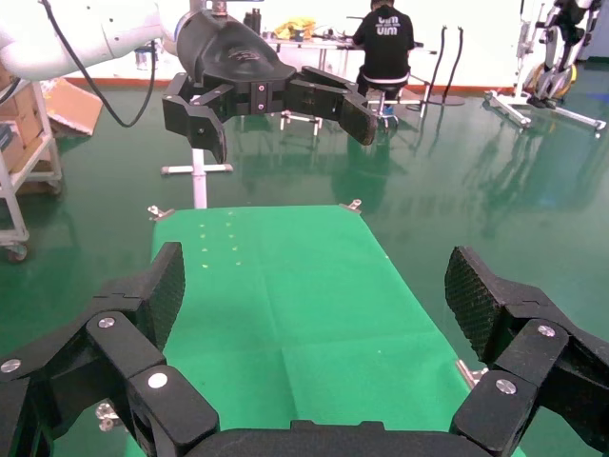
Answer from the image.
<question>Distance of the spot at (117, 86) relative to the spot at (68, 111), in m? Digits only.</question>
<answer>1.26</answer>
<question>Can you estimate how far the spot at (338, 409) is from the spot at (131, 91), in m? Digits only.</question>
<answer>4.28</answer>
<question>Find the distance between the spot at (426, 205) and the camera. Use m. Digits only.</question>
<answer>2.81</answer>
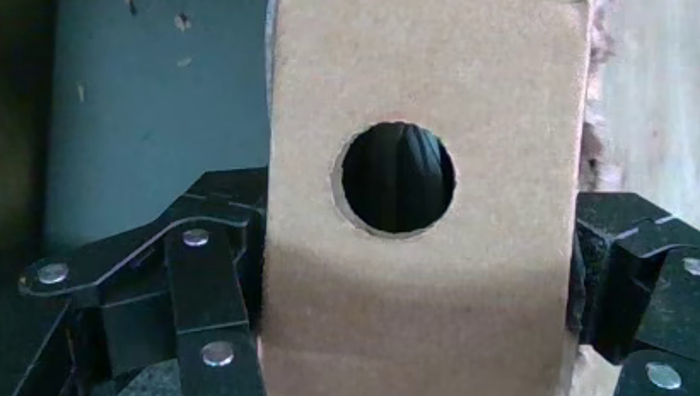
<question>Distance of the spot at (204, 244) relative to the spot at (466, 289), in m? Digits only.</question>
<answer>0.04</answer>
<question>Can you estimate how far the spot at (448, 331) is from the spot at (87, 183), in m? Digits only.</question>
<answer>0.36</answer>
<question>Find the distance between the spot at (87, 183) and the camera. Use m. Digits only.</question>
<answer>0.43</answer>
